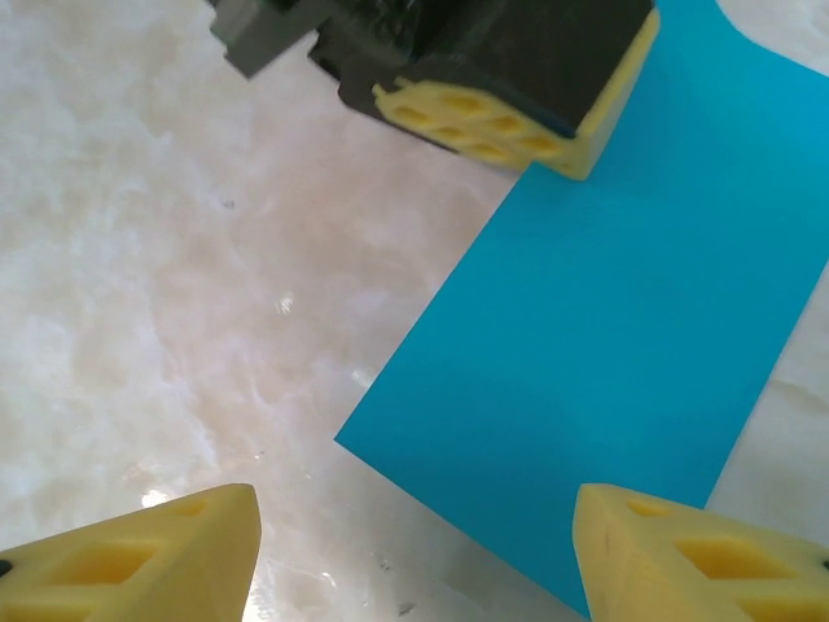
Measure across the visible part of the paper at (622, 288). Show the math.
True size ≈ 9.6 cm
Edge pixels: (502, 202), (763, 388)
Size in the image = √((763 − 502)² + (388 − 202)²) = 320 px
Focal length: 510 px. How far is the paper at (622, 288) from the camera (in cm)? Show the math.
Depth = focal length × true size / size in the image = 510 × 9.6 / 320 = 15.3 cm
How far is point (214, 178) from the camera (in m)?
0.195
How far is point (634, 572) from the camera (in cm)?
7.0
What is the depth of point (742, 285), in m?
0.159
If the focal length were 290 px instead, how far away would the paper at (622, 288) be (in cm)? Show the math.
Depth = focal length × true size / size in the image = 290 × 9.6 / 320 = 8.7 cm
